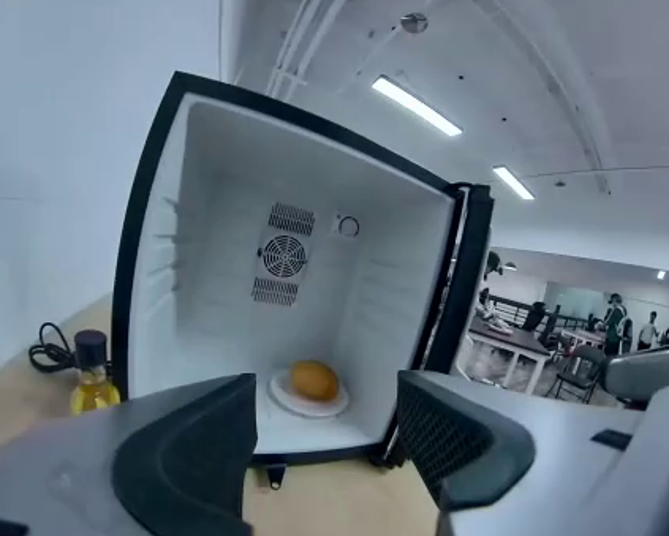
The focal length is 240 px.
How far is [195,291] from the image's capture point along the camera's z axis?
0.38 m

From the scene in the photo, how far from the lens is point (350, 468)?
320 millimetres

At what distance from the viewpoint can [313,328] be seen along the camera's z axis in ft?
1.59

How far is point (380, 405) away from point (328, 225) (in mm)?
334

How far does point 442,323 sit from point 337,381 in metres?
0.23

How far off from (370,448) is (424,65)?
317.1 cm

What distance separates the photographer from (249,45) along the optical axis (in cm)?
159.5

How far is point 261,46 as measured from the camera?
6.115 feet

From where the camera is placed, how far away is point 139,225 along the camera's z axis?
180 millimetres

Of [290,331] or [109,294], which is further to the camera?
[109,294]

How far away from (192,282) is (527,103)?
360.7cm

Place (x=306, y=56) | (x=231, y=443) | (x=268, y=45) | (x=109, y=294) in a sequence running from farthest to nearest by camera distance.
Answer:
(x=268, y=45) → (x=306, y=56) → (x=109, y=294) → (x=231, y=443)

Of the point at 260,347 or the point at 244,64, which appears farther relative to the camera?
the point at 244,64

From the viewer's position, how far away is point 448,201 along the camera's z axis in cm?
31.6

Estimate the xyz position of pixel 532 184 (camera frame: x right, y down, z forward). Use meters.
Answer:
(3.508, -1.447, 3.406)

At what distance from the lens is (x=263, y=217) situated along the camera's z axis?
409 millimetres

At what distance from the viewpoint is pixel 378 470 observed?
12.76 inches

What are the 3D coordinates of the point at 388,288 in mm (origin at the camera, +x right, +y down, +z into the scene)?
(92, 36, 404)

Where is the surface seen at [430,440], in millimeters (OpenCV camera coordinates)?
(32, 58, 68)

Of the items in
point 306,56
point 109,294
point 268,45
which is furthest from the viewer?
point 268,45

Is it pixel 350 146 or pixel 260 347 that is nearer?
pixel 350 146

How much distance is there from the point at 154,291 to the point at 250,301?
0.21m

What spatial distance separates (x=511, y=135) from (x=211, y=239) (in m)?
3.99
